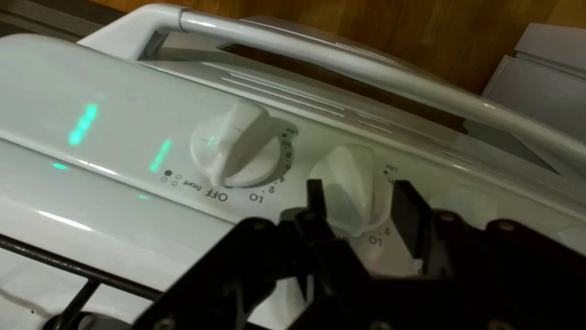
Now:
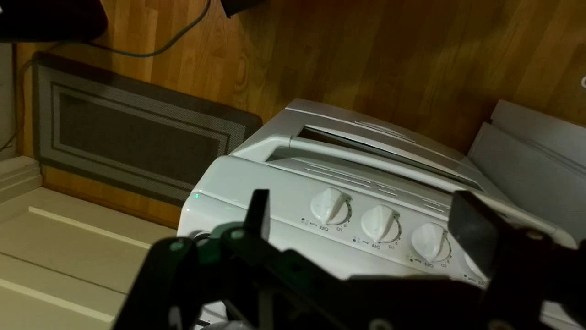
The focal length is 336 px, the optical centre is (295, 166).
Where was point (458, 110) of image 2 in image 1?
[473, 39]
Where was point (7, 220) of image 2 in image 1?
out of view
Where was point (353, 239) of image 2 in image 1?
hidden
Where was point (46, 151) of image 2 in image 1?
out of view
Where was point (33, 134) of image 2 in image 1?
out of view
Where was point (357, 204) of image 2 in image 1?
[306, 142]
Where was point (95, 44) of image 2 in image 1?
out of view
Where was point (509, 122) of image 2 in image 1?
[545, 51]
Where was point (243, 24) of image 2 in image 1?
out of view
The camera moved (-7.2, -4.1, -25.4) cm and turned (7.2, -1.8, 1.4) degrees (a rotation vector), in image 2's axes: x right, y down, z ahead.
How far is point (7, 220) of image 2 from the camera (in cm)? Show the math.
Same point in image 1: out of view, so can't triangulate
Estimated depth: about 139.7 cm
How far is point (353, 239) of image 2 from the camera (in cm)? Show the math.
Same point in image 1: hidden, so can't triangulate
Estimated depth: about 42.8 cm
